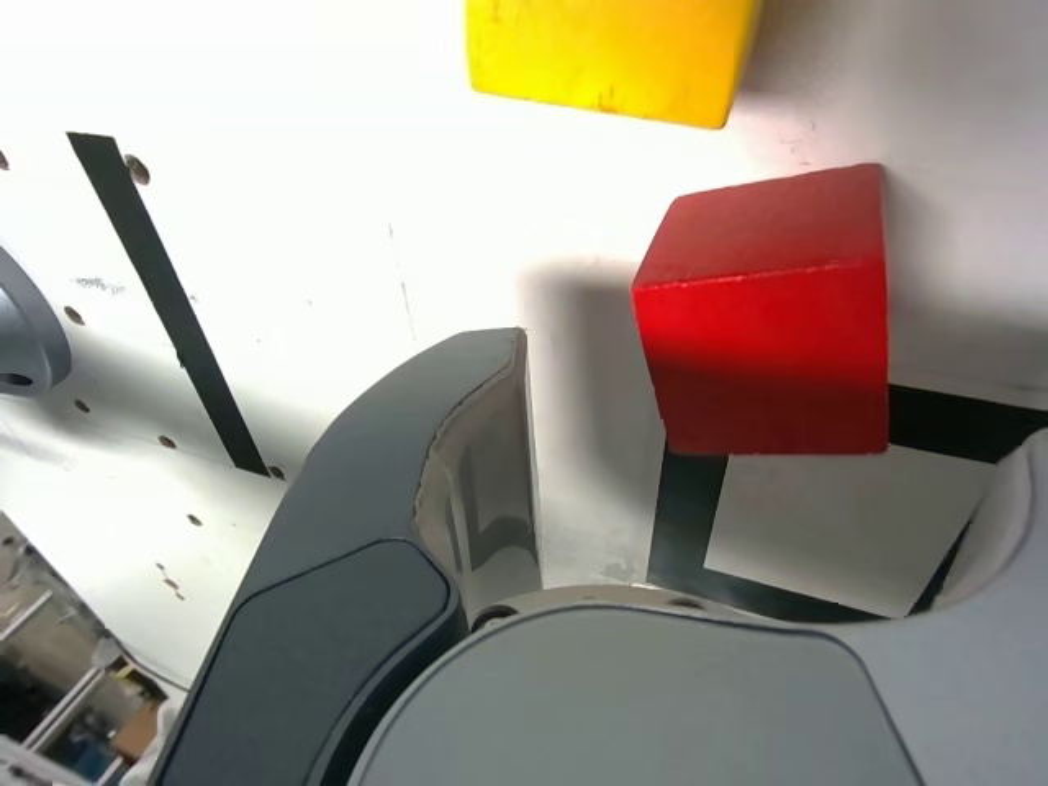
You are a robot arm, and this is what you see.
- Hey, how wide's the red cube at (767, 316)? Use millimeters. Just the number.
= 40
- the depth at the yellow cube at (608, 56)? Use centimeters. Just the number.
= 8.9
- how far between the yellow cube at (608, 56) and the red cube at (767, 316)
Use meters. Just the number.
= 0.048
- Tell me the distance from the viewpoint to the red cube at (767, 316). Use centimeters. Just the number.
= 10.6
